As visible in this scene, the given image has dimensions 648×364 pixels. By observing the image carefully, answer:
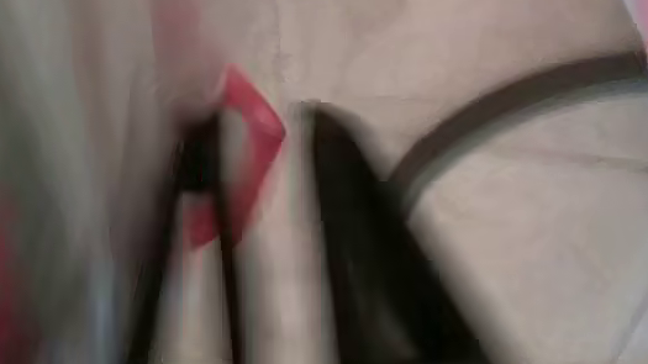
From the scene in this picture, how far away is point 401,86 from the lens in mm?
365

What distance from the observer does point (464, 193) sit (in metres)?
0.401

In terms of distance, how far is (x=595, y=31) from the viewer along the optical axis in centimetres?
36.4

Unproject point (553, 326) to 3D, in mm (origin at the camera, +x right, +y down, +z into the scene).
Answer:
(122, 79, 459)

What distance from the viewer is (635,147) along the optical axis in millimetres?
398

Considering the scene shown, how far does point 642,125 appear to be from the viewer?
1.287 feet

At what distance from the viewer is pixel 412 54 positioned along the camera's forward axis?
35.7cm

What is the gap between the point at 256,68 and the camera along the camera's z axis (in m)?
0.350

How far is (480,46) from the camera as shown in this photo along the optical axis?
35.9cm

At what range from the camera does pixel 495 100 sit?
37.4 cm
